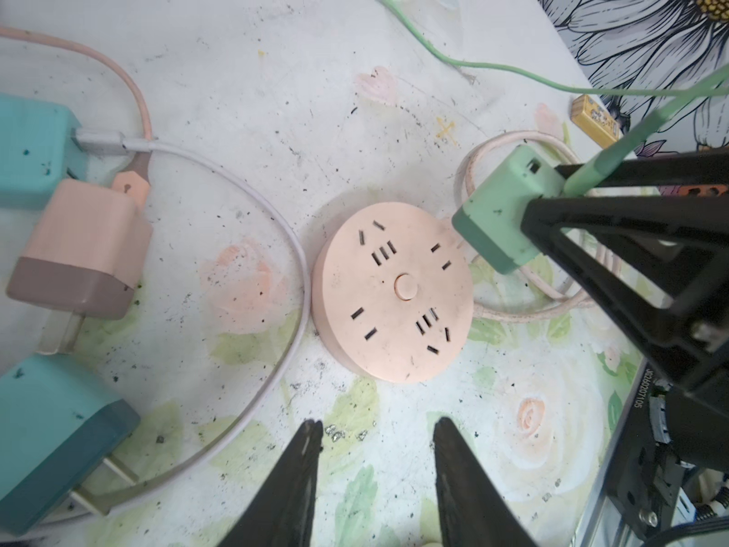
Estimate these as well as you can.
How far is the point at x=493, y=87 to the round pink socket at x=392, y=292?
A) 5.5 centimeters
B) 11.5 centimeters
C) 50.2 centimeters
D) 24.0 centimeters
D
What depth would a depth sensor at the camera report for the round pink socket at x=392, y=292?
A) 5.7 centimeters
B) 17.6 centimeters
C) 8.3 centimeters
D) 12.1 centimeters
B
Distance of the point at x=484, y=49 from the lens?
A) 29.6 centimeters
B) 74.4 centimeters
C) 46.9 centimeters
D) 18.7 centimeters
A
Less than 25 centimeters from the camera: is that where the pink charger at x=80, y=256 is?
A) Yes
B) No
A
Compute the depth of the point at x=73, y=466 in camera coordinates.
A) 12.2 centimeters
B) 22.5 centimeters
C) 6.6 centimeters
A
